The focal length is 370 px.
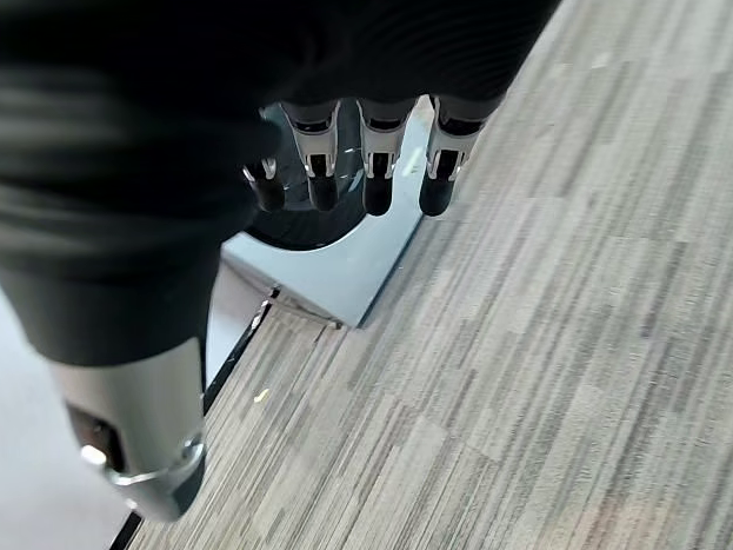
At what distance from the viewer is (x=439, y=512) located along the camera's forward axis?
61.5 centimetres

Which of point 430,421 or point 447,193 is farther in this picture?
point 430,421

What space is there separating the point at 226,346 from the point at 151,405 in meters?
1.287

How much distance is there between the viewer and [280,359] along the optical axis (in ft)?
3.693

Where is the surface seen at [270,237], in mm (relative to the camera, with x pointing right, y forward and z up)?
(-195, 743, 75)

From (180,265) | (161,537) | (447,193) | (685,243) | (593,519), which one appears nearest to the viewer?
(180,265)

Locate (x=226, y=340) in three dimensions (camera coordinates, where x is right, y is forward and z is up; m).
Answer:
(-0.485, 1.250, -0.228)

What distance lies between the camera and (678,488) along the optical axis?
1.491 ft

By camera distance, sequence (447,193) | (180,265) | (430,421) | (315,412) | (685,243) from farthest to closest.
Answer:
(315,412) > (430,421) > (685,243) > (447,193) > (180,265)

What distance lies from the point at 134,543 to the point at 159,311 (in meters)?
1.590

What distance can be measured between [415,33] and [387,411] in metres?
0.783

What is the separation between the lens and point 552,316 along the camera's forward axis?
0.663 m

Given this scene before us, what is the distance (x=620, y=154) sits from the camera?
2.435 ft

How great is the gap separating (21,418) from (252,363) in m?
0.633

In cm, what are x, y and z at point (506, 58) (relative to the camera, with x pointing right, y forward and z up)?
(3.2, 9.1, 5.0)

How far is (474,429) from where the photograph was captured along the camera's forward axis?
0.648 metres

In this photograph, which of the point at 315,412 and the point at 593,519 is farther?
the point at 315,412

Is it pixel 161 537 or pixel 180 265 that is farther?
pixel 161 537

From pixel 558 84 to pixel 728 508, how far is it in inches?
35.04

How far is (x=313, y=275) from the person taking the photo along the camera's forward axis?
2.752ft

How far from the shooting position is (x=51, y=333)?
58 millimetres

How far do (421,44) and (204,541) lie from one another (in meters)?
1.250

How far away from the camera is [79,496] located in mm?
1087
